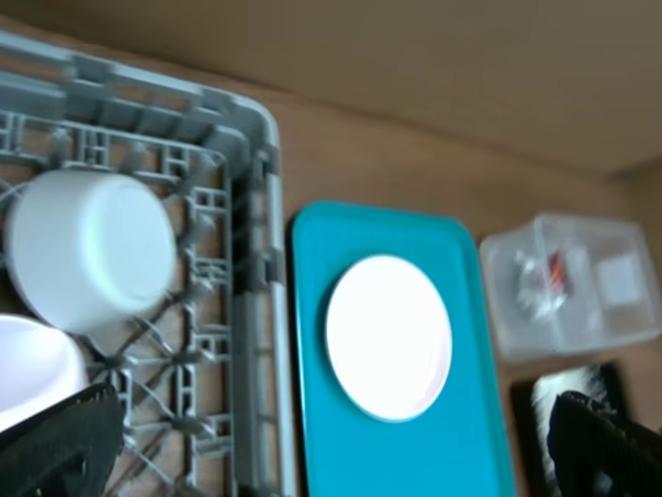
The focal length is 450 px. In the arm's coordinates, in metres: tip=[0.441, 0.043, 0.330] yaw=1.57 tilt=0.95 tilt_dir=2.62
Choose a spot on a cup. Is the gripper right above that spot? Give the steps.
Cup: at (90, 234)
Spot straight below the gripper: (96, 398)
Error right in the picture ≈ -0.035 m
Error up in the picture ≈ 0.097 m
Picture right, in the arm's axes = (cos(yaw), sin(yaw)) = (cos(1.57), sin(1.57)) = (0.001, 1.000)
Picture up, in the arm's axes = (-sin(yaw), cos(yaw)) = (-1.000, 0.001)
Move = error right · picture right + error up · picture up = -0.035 · (0.001, 1.000) + 0.097 · (-1.000, 0.001) = (-0.097, -0.035) m
Target = tip + move = (0.441, 0.043) + (-0.097, -0.035) = (0.344, 0.008) m
Distance to move = √((-0.097)² + (-0.035)²) = 0.103 m
Lined up (within 0.02 m)? 0.103 ≥ 0.02, so no
